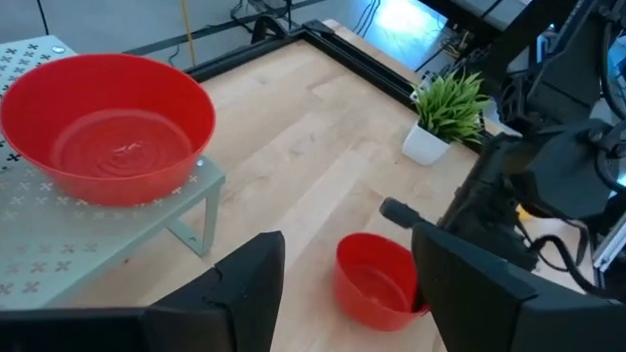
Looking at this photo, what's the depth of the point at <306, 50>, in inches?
Its depth is about 28 inches.

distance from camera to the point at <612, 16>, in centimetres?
Close to 29 centimetres.

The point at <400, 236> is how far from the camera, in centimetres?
46 centimetres.

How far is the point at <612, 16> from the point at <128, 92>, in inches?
Looks like 17 inches.

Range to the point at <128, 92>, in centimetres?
25 centimetres.

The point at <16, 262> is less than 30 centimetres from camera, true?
Yes.

